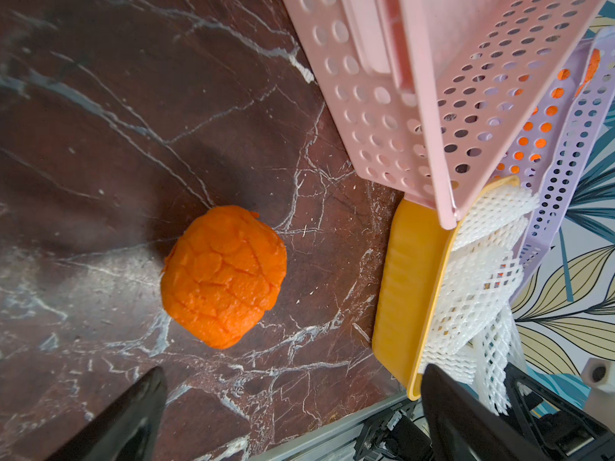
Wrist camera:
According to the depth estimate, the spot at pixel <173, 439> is 181 millimetres from the camera.
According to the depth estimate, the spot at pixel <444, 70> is 240 millimetres from the camera.
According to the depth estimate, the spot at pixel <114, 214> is 116 millimetres from the camera.
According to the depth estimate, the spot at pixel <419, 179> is 157 millimetres from the camera.
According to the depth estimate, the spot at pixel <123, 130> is 109 millimetres from the camera.
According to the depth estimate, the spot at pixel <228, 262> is 106 millimetres from the camera.
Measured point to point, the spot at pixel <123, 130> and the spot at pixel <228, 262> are 72 millimetres apart.
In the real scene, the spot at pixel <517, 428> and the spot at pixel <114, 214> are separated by 413 millimetres, point to point.
